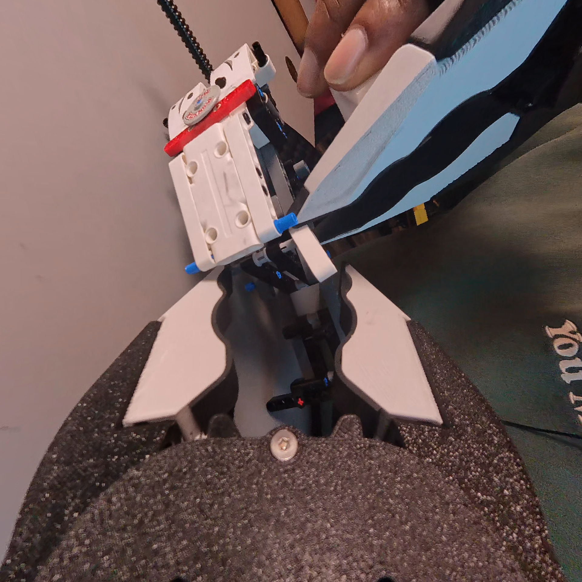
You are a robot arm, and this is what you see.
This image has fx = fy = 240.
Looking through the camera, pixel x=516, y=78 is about 0.10 metres away.
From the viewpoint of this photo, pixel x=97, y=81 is 0.12 metres away.
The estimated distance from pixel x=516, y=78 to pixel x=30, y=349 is 0.21 metres.
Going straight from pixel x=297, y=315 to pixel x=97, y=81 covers 0.20 metres.
